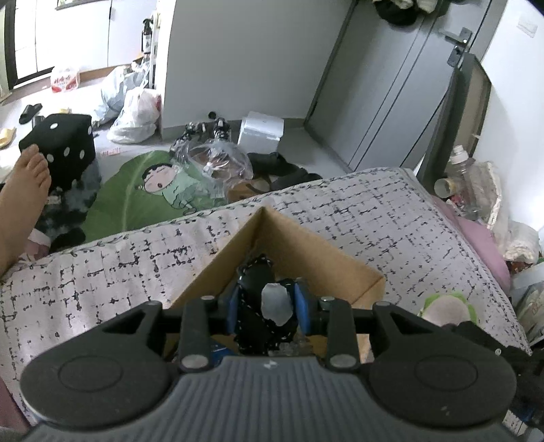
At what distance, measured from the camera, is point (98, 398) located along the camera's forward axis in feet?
0.124

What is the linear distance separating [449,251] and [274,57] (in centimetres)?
116.2

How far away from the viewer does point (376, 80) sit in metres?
1.026

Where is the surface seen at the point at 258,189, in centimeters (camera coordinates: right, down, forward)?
(-4.7, -15.4, 103.8)

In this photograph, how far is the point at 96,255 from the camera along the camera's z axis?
0.838 ft

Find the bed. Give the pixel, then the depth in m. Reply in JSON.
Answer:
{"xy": [102, 272], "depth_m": 0.246}

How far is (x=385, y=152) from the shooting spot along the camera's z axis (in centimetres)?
112.7

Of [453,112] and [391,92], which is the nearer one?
[453,112]

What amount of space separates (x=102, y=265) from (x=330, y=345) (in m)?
0.284

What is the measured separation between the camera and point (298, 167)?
1.176 meters

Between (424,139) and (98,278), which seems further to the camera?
(424,139)

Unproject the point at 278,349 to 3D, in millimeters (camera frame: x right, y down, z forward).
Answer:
(5, 70, 133)

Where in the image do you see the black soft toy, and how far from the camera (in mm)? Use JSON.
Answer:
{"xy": [261, 299], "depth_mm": 138}

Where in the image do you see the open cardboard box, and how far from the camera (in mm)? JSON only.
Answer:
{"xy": [357, 269], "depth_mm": 244}

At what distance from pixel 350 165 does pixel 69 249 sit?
1359mm

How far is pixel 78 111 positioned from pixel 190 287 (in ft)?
5.471

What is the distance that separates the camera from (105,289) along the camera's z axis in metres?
0.238

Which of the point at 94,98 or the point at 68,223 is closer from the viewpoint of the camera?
the point at 68,223

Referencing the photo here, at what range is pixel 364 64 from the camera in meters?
1.042

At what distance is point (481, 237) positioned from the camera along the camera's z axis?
19.70 inches
